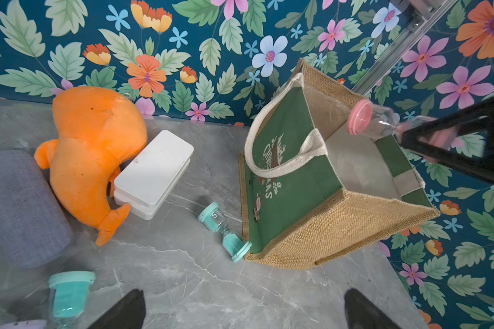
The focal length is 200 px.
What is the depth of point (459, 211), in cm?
49.7
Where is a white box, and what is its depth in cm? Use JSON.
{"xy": [153, 173], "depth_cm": 32.4}
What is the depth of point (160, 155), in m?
0.34
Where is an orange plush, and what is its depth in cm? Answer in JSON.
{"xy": [92, 151], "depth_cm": 28.4}
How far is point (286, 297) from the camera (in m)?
0.38
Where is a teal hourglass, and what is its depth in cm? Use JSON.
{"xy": [224, 231], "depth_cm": 36.6}
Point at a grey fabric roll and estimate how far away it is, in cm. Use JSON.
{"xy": [19, 205], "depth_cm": 24.0}
